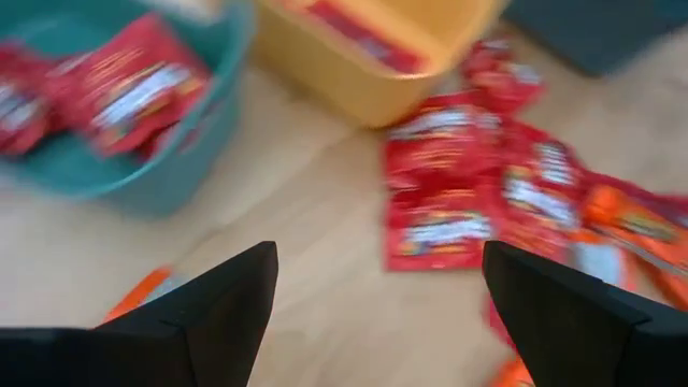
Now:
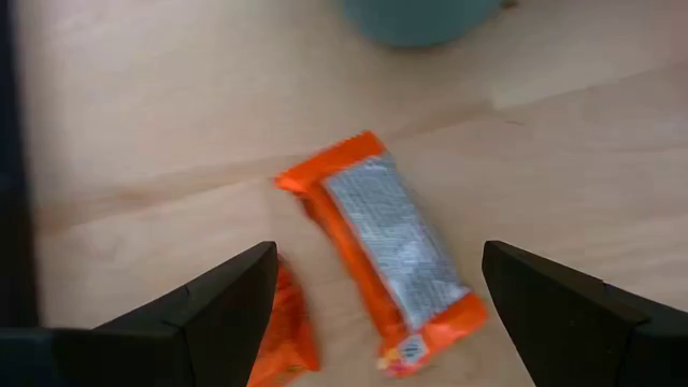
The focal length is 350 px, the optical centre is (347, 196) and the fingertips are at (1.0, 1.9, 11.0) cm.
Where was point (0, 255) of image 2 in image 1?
out of view
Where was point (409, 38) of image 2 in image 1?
[163, 207]
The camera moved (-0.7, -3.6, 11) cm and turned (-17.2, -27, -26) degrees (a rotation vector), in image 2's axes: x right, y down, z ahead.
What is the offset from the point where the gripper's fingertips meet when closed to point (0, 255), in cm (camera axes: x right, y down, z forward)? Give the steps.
In image 1: out of view, so can't triangulate
Estimated depth ≈ 14.7 cm
Right of the camera ≈ -14.8 cm
Down from the camera ≈ 2.5 cm
From the fingertips = (right, down, depth) - fingertips = (-14.8, 2.5, 14.7) - (1.0, 1.9, 11.0) = (-15.8, 0.6, 3.7) cm
Would the fingertips close on that exact spot? no
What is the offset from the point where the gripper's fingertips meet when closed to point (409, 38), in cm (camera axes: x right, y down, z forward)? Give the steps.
In image 1: (163, 207)
Lens distortion: small
Corrected for the turn = (163, 207) rotated by (17.2, 27, 26) degrees = (370, 63)
Disparity in x = 370 - 409 = -39 px
Pixels from centre = 370 - 347 = 23 px
Depth = (focal length * move right - pixels from centre * move ahead) / disparity = (350 * (-0.7) - 23 * 11) / (-39) = (-245 - 253) / (-39) = -498 / (-39) = 12.8 cm
Right of the camera = (x - centre x) * depth / focal length = (409 - 347) * 12.8 / 350 = 2.3 cm
Down from the camera = (y - centre y) * depth / focal length = (38 - 196) * 12.8 / 350 = -5.8 cm
From the fingertips = (right, down, depth) - fingertips = (2.3, -5.8, 12.8) - (1.0, 1.9, 11.0) = (1.3, -7.7, 1.8) cm
Would the fingertips close on that exact spot? no
